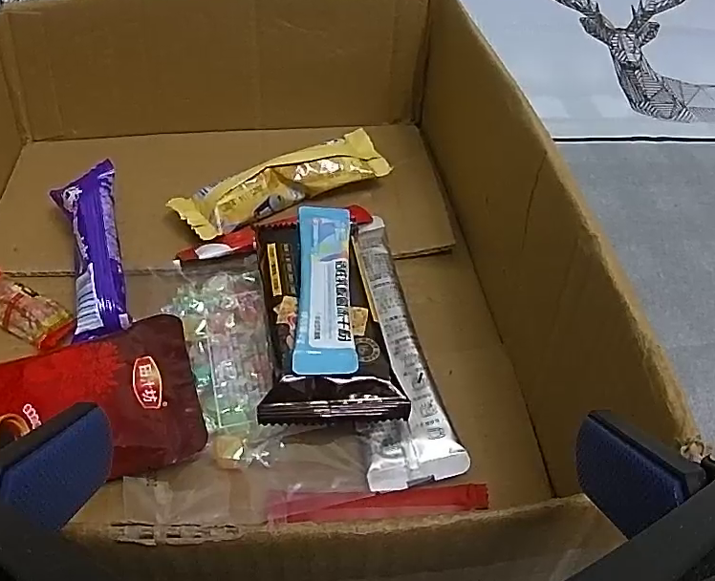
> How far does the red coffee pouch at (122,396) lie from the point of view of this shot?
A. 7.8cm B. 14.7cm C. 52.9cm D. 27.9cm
D. 27.9cm
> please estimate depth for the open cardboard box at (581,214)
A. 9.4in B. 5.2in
A. 9.4in
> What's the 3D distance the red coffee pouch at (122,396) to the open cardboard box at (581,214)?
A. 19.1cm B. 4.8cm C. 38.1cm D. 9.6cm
A. 19.1cm
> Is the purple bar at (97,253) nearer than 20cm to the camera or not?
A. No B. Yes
A. No
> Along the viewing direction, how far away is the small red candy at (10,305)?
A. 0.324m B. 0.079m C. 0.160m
A. 0.324m
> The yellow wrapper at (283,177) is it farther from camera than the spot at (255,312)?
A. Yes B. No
A. Yes
